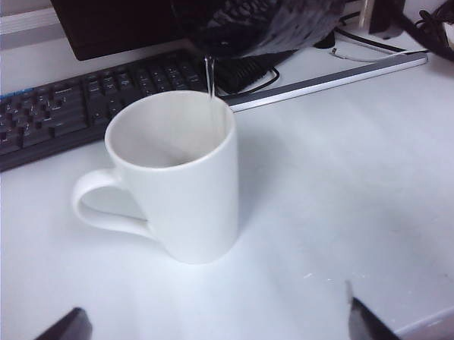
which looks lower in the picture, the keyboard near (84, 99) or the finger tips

The finger tips are lower in the picture.

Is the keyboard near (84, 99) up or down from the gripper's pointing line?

For pointing at the keyboard near (84, 99), the required vertical shift in the gripper frame is down.

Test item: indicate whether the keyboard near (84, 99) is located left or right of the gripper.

From the hand's current position, the keyboard near (84, 99) is to the left.

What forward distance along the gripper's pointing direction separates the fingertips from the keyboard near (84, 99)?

Along where the gripper points, the separation between its tips and the keyboard near (84, 99) is 14.1 in.

